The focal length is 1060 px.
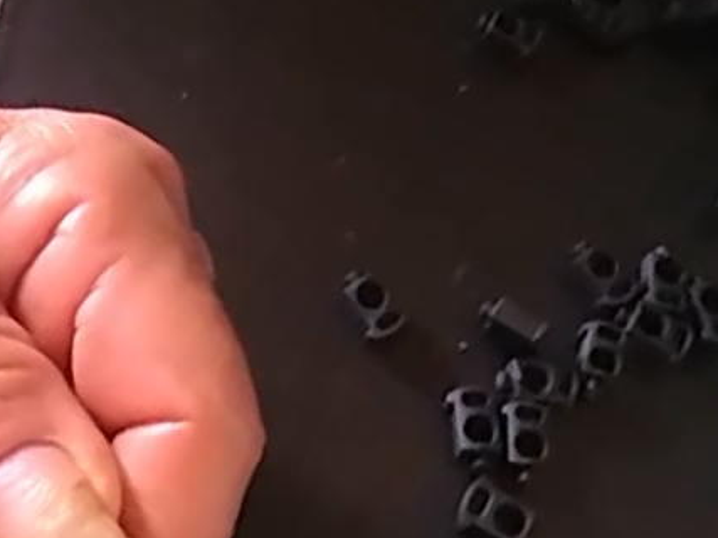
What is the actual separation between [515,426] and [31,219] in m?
0.108

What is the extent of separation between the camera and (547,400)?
0.217 m

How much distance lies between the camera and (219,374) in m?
0.142

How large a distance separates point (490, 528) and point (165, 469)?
0.085 meters

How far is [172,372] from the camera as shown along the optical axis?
0.141m

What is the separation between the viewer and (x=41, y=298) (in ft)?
0.475

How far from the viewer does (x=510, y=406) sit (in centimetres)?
21.6

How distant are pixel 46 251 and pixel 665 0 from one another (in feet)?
0.600

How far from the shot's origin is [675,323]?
229 mm

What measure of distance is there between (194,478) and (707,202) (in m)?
0.164

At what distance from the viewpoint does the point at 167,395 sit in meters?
0.140

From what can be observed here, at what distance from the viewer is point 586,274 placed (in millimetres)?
235

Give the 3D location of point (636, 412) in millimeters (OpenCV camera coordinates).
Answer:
(60, 30, 238)

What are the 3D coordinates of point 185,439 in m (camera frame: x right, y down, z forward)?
(-0.022, 0.022, 0.139)

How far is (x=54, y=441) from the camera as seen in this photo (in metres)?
0.135

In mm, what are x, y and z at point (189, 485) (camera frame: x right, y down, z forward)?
(-22, 27, 139)
